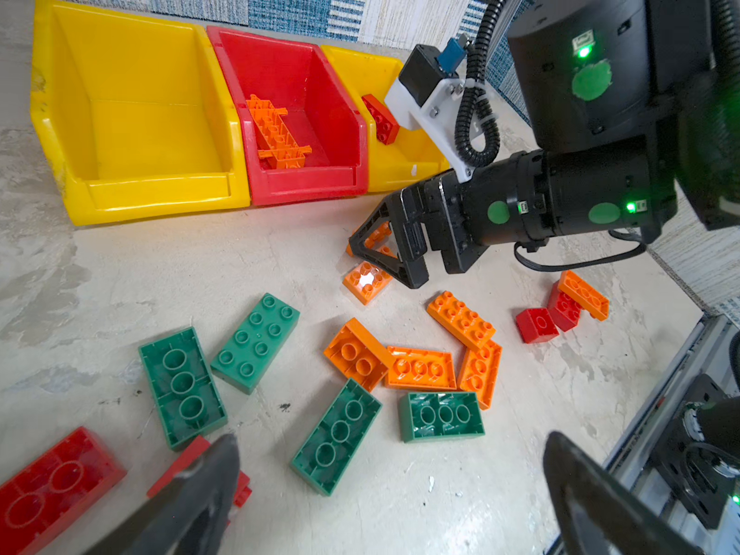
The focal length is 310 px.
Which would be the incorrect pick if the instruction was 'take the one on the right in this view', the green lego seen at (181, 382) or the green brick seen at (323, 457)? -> the green lego
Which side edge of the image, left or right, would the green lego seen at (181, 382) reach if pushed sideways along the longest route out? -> right
